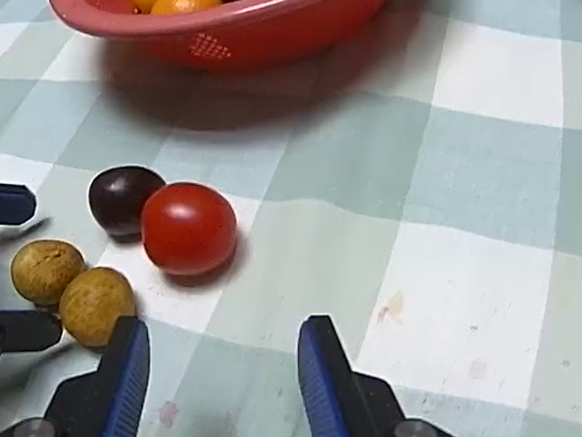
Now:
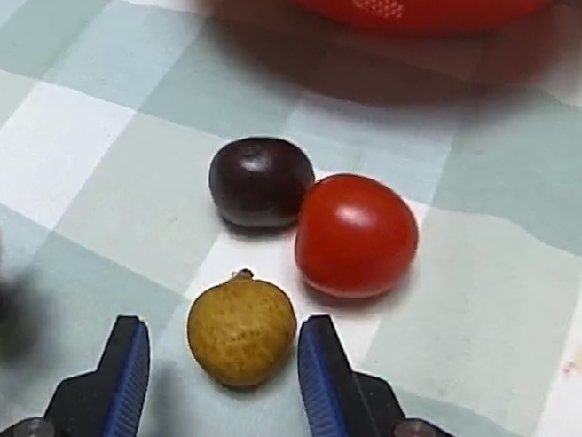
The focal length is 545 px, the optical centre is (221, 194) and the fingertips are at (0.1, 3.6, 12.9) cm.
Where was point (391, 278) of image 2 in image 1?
[216, 257]
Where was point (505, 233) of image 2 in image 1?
[322, 211]
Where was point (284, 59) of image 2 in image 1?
[160, 106]
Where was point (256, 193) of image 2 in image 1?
[121, 208]
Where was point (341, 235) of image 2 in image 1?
[170, 227]
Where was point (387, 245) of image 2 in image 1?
[208, 231]
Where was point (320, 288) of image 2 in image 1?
[164, 272]
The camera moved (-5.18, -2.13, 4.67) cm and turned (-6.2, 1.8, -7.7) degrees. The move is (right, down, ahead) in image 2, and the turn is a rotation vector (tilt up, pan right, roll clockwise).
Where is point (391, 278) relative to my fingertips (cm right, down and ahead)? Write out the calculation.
In image 1: (216, 257)
Lens distortion: small
Without the rotation = (216, 257) rotated by (6.2, -1.8, 7.7) degrees = (195, 196)
Shift in x = 195 − 391 = -196 px
Pixels from centre = 195 − 221 = -26 px
Depth = (focal length × move right − pixels from centre × move ahead) ÷ shift = (545 × (-5.18) − (-26) × 4.67) ÷ (-196) = (-2823.1 − (-121.42)) ÷ (-196) = -2701.68 ÷ (-196) = 13.8 cm
Right of the camera ≈ 4.5 cm
Down from the camera ≈ 2.2 cm
Offset = (right, down, depth) − fingertips = (4.5, 2.2, 13.8) − (0.1, 3.6, 12.9) = (4.4, -1.4, 0.9) cm
Between the fingers? maybe
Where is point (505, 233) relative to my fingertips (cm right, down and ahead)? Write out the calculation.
In image 1: (322, 211)
Lens distortion: too large to triangulate
Depth by eye ≈ 14.2 cm
Right of the camera ≈ 8.2 cm
Down from the camera ≈ 1.1 cm
Offset = (right, down, depth) − fingertips = (8.2, 1.1, 14.2) − (0.1, 3.6, 12.9) = (8.1, -2.5, 1.3) cm
Between the fingers? no
